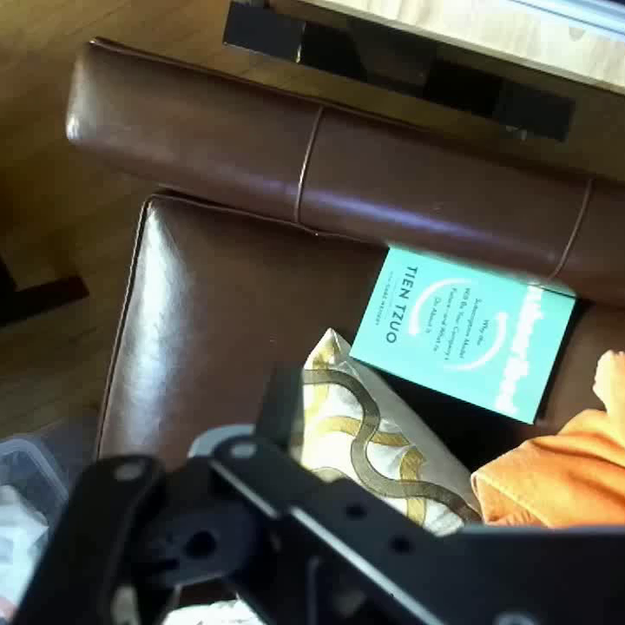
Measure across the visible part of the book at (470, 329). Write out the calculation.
Physical span ≈ 23.4 cm
Edge pixels: (370, 293), (556, 360)
Span in the image = √((556 - 370)² + (360 - 293)²) = 198 px
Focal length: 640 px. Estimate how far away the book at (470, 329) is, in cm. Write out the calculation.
Depth = focal length · physical span / span in the image = 640 · 23.4 / 198 = 75.6 cm
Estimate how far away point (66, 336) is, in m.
1.334
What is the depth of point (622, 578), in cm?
8.7
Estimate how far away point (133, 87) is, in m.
0.630
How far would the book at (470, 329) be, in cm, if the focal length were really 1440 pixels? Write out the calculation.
Depth = focal length · physical span / span in the image = 1440 · 23.4 / 198 = 170.2 cm
